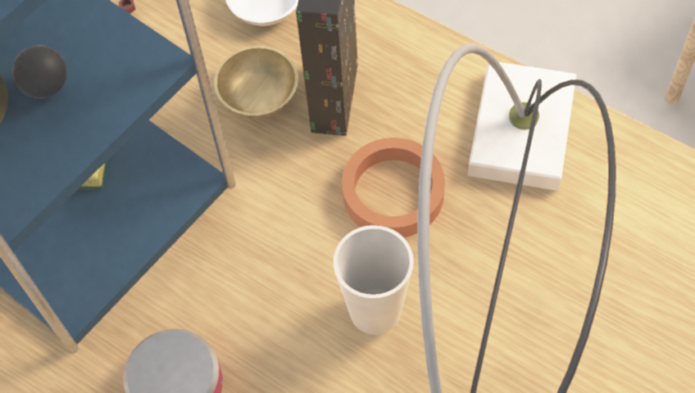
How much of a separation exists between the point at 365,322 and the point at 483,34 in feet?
4.703

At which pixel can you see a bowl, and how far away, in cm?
(256,81), 117.5 cm

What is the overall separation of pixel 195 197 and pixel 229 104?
0.111 meters

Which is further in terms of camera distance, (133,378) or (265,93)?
(265,93)

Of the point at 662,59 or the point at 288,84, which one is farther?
the point at 662,59

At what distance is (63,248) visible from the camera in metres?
1.078

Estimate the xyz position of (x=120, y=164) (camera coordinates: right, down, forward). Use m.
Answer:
(-0.225, -0.031, 1.121)

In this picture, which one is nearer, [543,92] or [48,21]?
[48,21]

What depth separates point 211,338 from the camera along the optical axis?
3.425 ft

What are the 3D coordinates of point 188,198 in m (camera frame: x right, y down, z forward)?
(-0.155, 0.002, 1.099)

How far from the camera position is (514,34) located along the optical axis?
2.341 m

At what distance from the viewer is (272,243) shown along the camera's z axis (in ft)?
3.571

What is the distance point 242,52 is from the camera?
1.165 metres

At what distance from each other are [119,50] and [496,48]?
1482 millimetres

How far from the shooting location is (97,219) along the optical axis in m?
1.092

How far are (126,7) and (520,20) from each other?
4.249ft

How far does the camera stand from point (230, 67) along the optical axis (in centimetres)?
116.7

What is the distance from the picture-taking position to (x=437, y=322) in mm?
1043
